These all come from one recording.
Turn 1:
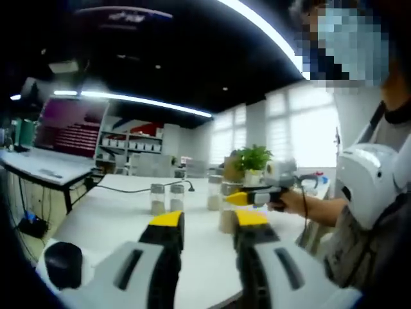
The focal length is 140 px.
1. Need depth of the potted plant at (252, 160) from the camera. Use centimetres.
Around 115 centimetres.
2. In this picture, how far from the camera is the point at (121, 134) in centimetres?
Looks like 447 centimetres.
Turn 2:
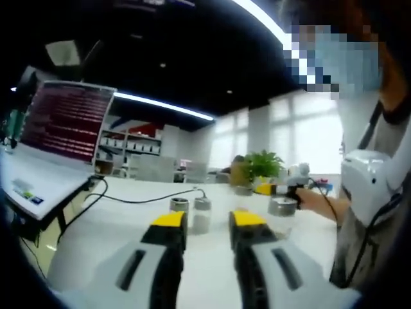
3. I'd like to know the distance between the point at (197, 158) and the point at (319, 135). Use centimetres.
Just about 460 centimetres.
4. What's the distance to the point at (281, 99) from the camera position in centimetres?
266 centimetres.
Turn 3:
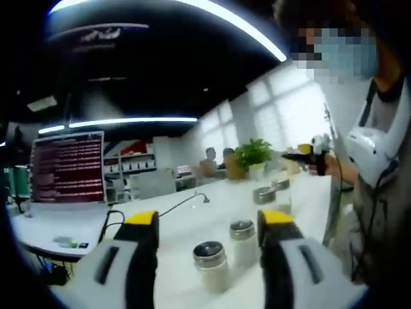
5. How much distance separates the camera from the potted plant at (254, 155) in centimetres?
It's about 115 centimetres away.
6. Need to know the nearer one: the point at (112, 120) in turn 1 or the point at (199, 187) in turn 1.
I'd say the point at (199, 187) in turn 1.
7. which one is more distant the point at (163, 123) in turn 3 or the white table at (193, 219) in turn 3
the point at (163, 123) in turn 3
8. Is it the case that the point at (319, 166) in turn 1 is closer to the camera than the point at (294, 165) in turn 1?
nope
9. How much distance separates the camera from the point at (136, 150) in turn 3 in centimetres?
The depth is 480 centimetres.
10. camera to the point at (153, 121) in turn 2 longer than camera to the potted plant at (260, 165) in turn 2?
yep
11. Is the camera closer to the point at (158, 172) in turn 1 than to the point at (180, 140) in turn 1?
yep
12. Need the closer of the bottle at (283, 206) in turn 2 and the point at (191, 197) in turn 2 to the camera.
The closer one is the bottle at (283, 206) in turn 2.
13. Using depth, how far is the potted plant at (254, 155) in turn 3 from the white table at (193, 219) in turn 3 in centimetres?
Around 85 centimetres, point to point.
